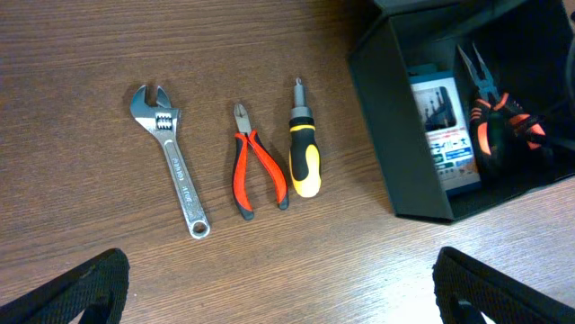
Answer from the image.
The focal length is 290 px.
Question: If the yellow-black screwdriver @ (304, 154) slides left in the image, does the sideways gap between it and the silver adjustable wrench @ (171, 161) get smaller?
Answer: yes

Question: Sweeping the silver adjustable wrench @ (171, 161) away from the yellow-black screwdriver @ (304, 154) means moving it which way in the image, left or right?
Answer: left

